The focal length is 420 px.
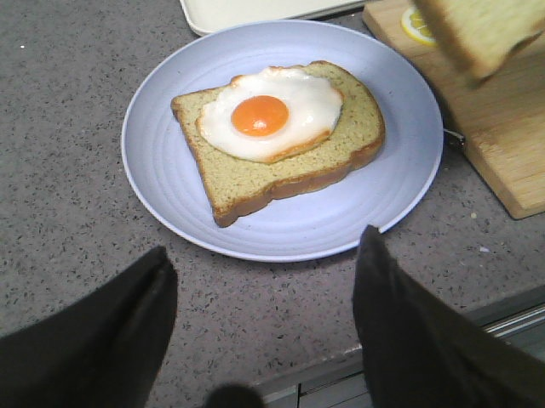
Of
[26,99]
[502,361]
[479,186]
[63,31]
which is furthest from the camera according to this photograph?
[63,31]

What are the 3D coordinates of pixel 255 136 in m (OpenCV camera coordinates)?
(-0.012, -0.033, 0.285)

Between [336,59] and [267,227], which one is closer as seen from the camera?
[267,227]

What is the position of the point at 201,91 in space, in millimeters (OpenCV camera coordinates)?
(-56, -74, 329)

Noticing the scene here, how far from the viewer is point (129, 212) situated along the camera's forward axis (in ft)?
0.968

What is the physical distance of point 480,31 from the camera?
5.71 inches

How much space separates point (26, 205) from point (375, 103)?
0.867 ft

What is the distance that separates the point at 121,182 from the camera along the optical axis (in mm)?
310

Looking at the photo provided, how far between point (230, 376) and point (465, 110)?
24.7 centimetres

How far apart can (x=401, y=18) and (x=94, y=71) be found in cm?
28.3

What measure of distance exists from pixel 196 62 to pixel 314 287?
212mm

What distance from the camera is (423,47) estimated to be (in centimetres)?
35.7

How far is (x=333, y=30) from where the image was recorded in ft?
1.158

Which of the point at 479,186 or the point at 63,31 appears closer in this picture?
the point at 479,186

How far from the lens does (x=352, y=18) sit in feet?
1.347

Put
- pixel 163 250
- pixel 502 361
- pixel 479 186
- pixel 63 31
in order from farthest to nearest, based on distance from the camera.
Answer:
pixel 63 31 > pixel 479 186 > pixel 163 250 > pixel 502 361

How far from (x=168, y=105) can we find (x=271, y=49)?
0.103 metres

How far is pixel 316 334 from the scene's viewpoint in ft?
0.790

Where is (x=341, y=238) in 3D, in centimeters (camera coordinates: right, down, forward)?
(4.3, 3.4, 26.3)

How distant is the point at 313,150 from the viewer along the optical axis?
0.287 m

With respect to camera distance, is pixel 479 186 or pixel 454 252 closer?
pixel 454 252

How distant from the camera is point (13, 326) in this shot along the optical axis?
0.252 m

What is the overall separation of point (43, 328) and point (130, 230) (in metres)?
0.220
